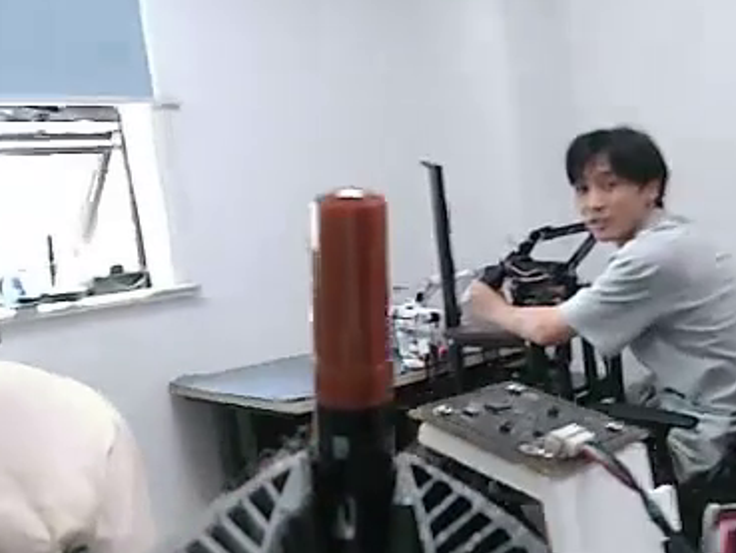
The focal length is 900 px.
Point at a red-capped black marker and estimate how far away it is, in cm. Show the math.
Location: (352, 288)
Opposite edges: (316, 483), (394, 482)
Span in pixels = √((394 - 316)² + (483 - 482)²) = 78 px
True span ≈ 1.1 cm
Depth = focal length × true span / span in pixels = 900 × 1.1 / 78 = 12.7 cm
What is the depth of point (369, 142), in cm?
282.1
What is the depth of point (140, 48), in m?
2.36
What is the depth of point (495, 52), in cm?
281.9
